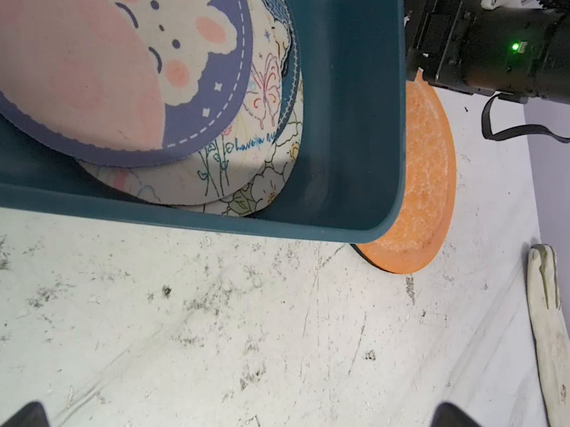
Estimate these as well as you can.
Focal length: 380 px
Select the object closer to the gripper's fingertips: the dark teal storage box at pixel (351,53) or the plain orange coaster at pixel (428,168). dark teal storage box
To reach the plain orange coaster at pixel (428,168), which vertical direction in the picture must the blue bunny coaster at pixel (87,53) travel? down
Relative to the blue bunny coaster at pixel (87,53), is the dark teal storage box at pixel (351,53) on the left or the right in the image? right
